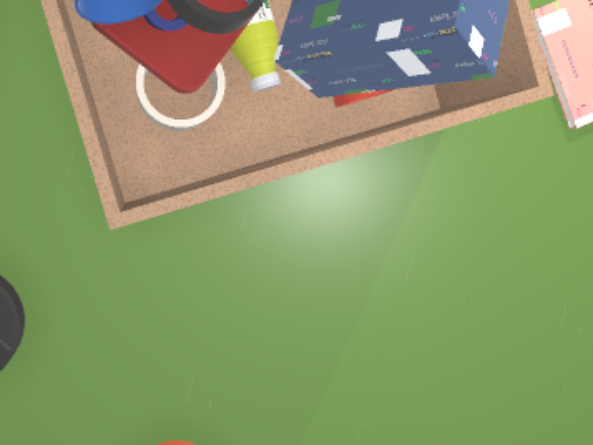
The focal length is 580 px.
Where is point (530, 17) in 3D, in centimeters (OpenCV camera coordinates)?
(20.0, -18.0, 53.4)

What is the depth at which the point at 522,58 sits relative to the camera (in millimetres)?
547

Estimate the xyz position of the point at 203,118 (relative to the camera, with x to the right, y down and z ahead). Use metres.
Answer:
(-0.095, -0.106, 0.581)

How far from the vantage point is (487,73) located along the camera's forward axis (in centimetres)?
42.4

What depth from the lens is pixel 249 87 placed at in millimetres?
640

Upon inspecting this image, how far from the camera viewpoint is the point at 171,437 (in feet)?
2.13

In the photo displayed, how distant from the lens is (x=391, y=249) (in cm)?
70.1

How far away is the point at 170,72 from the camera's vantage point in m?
0.53

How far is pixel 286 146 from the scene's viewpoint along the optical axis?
0.66 meters

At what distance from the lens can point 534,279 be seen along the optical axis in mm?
751

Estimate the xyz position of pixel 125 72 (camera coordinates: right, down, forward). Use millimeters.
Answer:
(-185, -163, 602)

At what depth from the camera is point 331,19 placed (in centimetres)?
45.0
